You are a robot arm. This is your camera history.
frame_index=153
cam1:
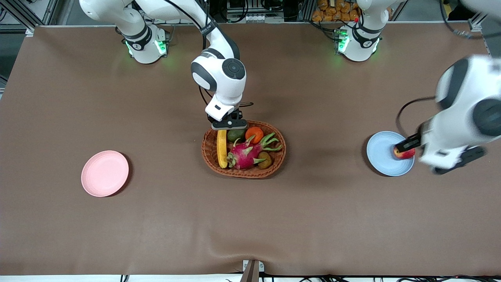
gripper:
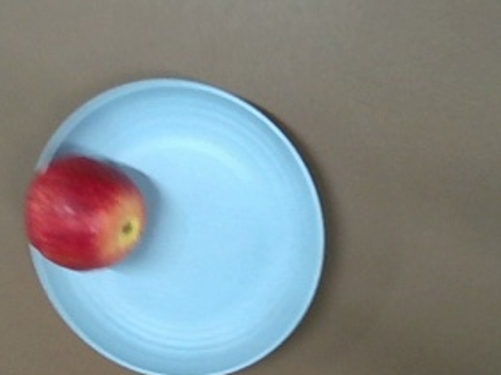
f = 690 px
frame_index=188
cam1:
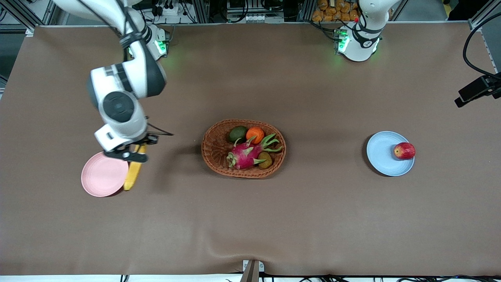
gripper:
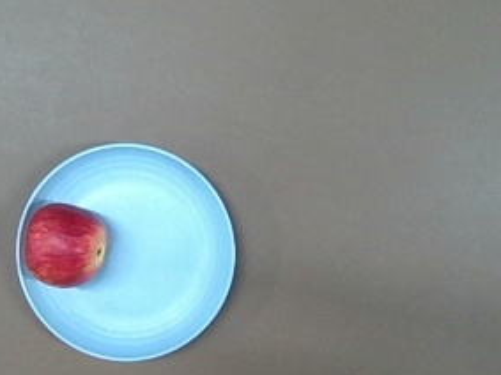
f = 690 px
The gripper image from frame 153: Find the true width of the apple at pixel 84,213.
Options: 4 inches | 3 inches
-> 3 inches
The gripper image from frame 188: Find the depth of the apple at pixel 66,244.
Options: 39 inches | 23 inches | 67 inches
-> 23 inches
